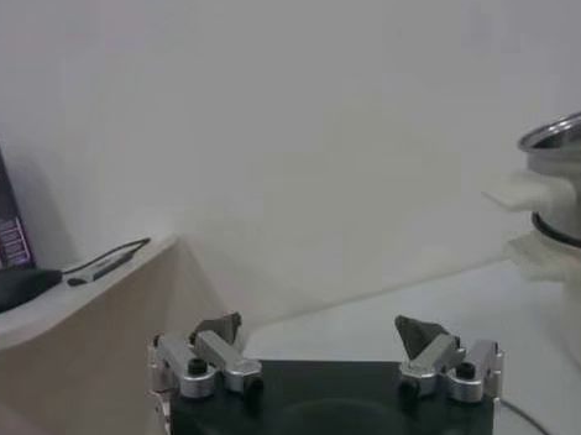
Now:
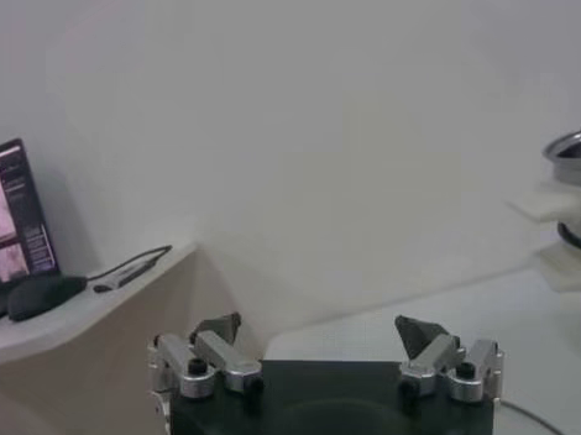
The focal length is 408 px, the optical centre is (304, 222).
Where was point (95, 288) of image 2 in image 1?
[70, 282]
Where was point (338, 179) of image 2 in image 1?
[319, 171]
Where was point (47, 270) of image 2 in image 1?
[21, 263]
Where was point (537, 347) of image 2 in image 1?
[512, 337]
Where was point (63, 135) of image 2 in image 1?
[38, 125]
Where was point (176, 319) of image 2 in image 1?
[155, 312]
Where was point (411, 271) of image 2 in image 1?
[391, 263]
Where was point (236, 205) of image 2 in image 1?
[217, 198]
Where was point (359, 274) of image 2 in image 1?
[340, 267]
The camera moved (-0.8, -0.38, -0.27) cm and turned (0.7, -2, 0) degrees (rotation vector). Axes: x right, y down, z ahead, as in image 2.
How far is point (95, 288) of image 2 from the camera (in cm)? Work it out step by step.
In image 1: (70, 282)
Lens distortion: small
Without the rotation = (70, 282) rotated by (-0.7, 2, 0) degrees = (88, 286)
Parallax in x = 88 − 95 = -7 px, too small to triangulate
Estimated depth ≈ 52.4 cm
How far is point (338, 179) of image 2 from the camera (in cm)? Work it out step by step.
In image 1: (319, 171)
Lens distortion: small
Without the rotation = (319, 171) rotated by (-0.7, 2, 0) degrees = (333, 176)
Parallax in x = 333 − 338 = -5 px, too small to triangulate
Estimated depth ≈ 67.1 cm
